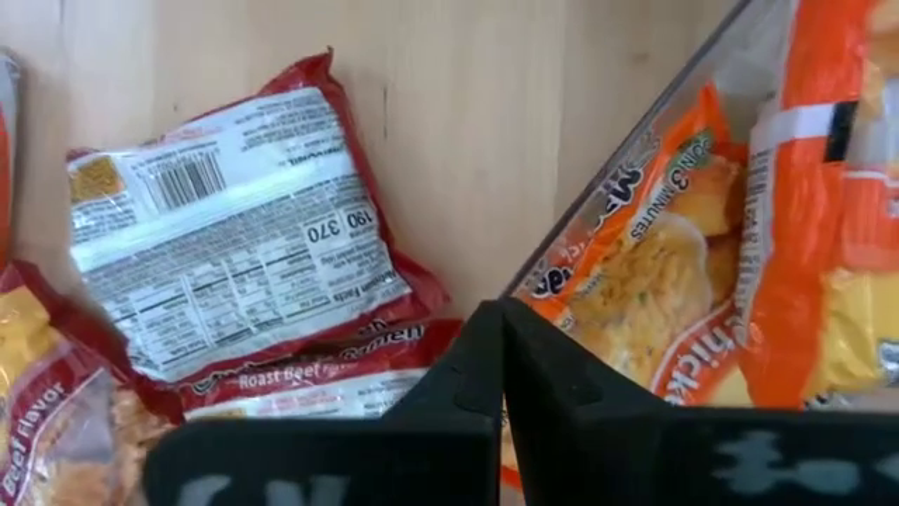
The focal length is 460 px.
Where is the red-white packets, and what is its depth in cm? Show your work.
Location: (239, 253)
Endpoints: (96, 299), (374, 184)
Size in the image = sqrt((374 - 96)**2 + (299 - 184)**2) = 301 px
Physical size ~ 10.6 cm
Depth = focal length * physical size / size in the image = 460 * 10.6 / 301 = 16.2 cm
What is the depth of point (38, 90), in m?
0.199
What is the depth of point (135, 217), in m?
0.161
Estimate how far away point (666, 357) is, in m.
0.133
